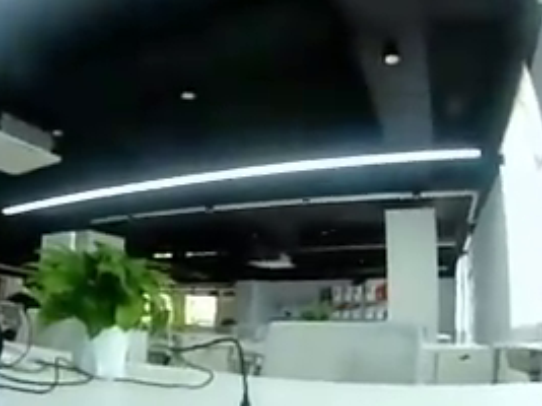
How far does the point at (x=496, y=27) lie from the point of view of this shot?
251.6 centimeters.
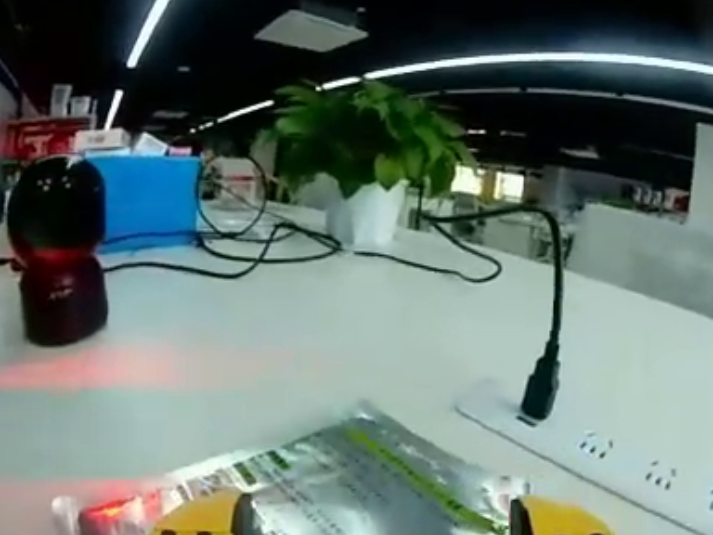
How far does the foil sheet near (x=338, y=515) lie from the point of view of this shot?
12.3 centimeters.
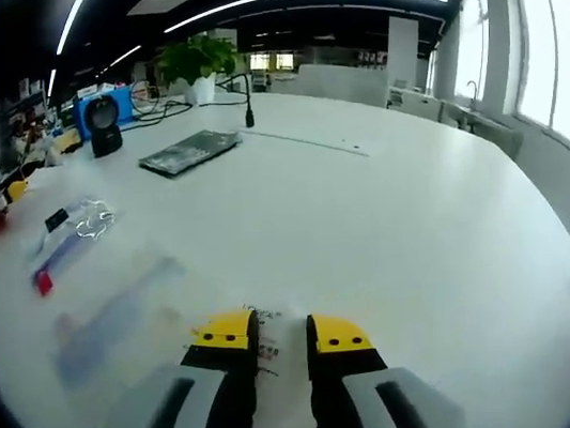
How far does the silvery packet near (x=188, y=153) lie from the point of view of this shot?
31.7 centimeters.
